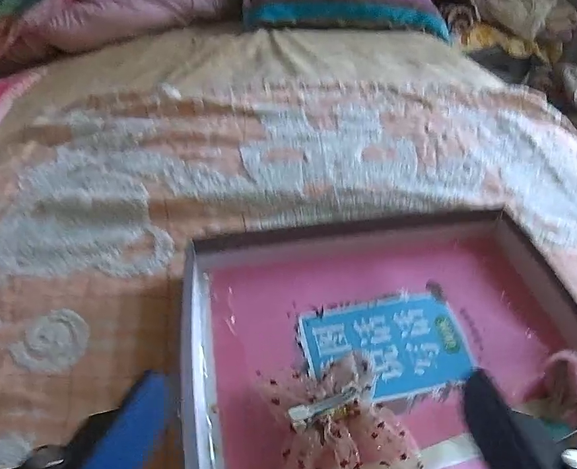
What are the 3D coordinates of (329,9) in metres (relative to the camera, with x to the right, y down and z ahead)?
(0.107, -0.640, 1.025)

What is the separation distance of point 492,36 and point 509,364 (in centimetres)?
161.9

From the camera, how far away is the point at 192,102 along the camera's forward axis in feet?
1.97

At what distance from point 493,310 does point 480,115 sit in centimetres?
45.0

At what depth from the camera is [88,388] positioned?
25.9 centimetres

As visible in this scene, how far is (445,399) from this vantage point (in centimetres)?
25.2

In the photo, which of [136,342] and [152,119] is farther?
[152,119]

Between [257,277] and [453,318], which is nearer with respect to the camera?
[453,318]

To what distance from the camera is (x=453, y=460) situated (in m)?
0.22

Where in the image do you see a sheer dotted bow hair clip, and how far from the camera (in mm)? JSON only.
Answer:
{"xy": [345, 436], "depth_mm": 208}

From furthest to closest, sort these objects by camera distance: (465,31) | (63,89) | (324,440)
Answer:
(465,31), (63,89), (324,440)

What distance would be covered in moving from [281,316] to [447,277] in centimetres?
15.1

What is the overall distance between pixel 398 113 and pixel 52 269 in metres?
0.53

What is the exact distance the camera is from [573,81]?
48.00 inches

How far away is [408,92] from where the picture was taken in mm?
673

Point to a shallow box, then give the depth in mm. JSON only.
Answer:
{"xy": [195, 377], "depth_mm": 256}

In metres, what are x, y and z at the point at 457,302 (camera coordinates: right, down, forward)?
(0.141, 0.055, 0.318)

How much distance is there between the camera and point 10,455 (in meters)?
0.21

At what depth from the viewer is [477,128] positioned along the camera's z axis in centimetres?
59.2
